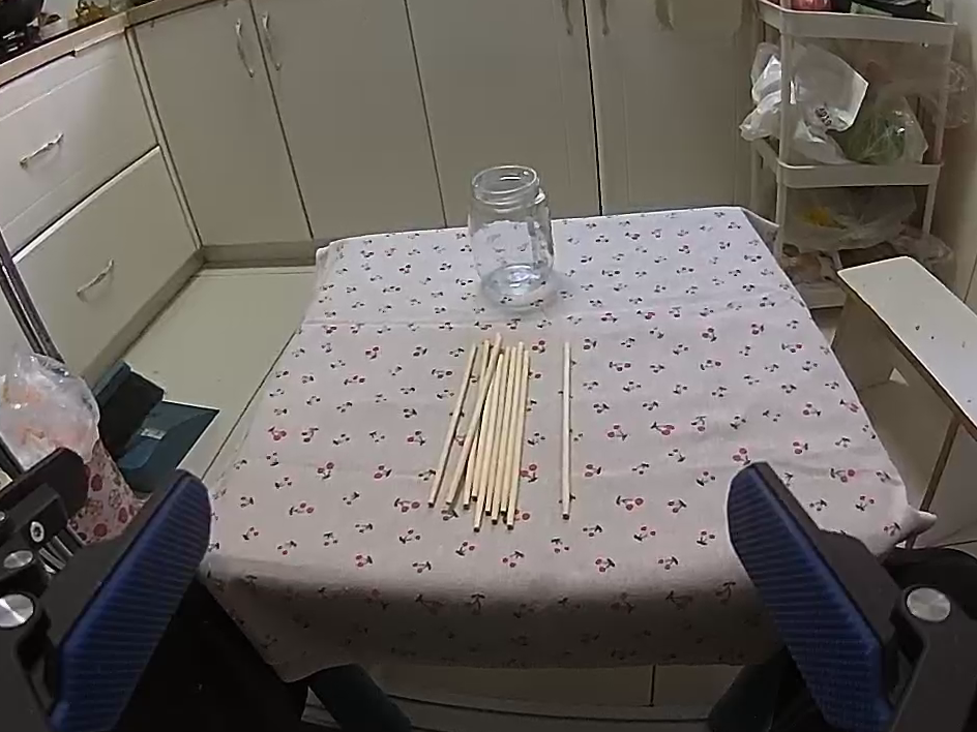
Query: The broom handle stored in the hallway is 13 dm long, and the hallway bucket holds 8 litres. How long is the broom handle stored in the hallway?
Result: The broom handle is 13 dm long.
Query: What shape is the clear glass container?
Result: Roughly cylindrical
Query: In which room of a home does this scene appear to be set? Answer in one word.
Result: Kitchen
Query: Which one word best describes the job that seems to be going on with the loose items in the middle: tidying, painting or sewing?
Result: Tidying
Query: Please work out how wide the chopsticks at column 501, row 429 is. A rough figure will do. Spell it out.
Result: Sixty-three millimetres.
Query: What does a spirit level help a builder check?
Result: Whether a surface is level
